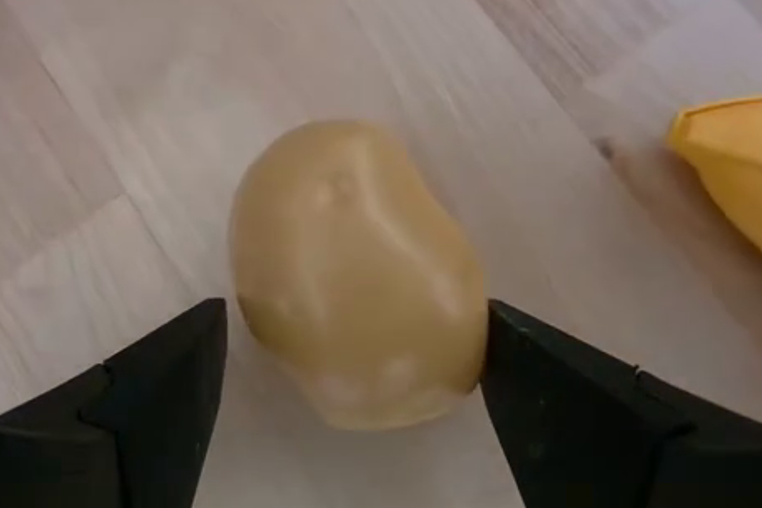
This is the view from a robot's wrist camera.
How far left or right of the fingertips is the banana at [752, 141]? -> 7.2 centimetres to the right
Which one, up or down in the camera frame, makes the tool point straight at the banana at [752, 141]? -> Up
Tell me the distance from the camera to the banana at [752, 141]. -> 9.8 centimetres
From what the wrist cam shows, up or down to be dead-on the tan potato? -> Up
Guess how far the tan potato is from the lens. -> 9.3 centimetres
